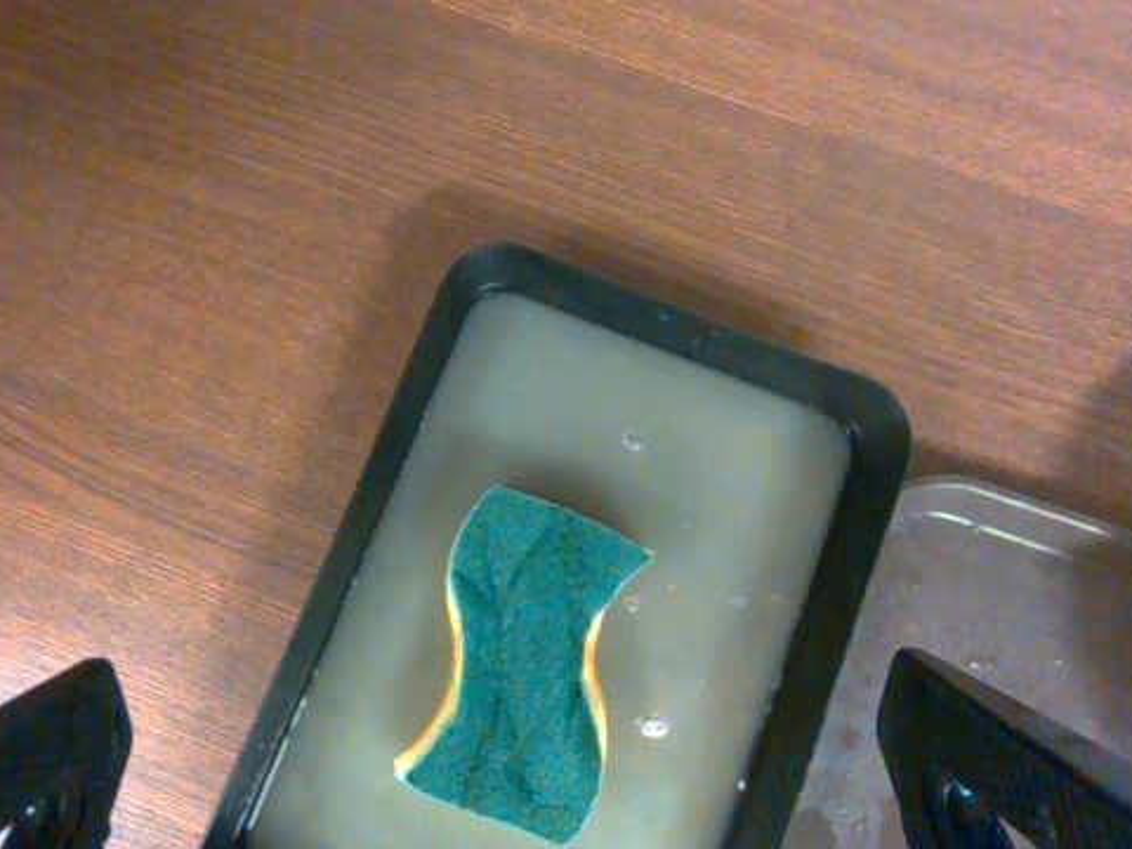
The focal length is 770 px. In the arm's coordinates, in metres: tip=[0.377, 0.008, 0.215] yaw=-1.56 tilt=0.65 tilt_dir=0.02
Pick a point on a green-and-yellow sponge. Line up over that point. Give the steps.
Green-and-yellow sponge: at (510, 751)
Spot straight below the gripper: (509, 616)
Gap right in the picture ≈ 0.000 m
Gap up in the picture ≈ -0.047 m
Picture right, in the arm's axes = (cos(yaw), sin(yaw)) = (cos(-1.56), sin(-1.56)) = (0.011, -1.000)
Picture up, in the arm's axes = (-sin(yaw), cos(yaw)) = (1.000, 0.011)
Move = gap right · picture right + gap up · picture up = 0.000 · (0.011, -1.000) + (-0.047) · (1.000, 0.011) = (-0.047, -0.001) m
Target = tip + move = (0.377, 0.008) + (-0.047, -0.001) = (0.330, 0.007) m
Distance to move = √((-0.047)² + (-0.001)²) = 0.047 m
Lined up to begin with (within 0.02 m)? 0.047 ≥ 0.02, so no
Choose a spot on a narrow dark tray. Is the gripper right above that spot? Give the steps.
Narrow dark tray: at (494, 270)
Spot straight below the gripper: (509, 616)
Gap right in the picture ≈ -0.006 m
Gap up in the picture ≈ 0.139 m
Picture right, in the arm's axes = (cos(yaw), sin(yaw)) = (cos(-1.56), sin(-1.56)) = (0.011, -1.000)
Picture up, in the arm's axes = (-sin(yaw), cos(yaw)) = (1.000, 0.011)
Move = gap right · picture right + gap up · picture up = -0.006 · (0.011, -1.000) + 0.139 · (1.000, 0.011) = (0.139, 0.008) m
Target = tip + move = (0.377, 0.008) + (0.139, 0.008) = (0.516, 0.016) m
Distance to move = √(0.139² + 0.008²) = 0.139 m
Lined up (within 0.02 m)? 0.139 ≥ 0.02, so no
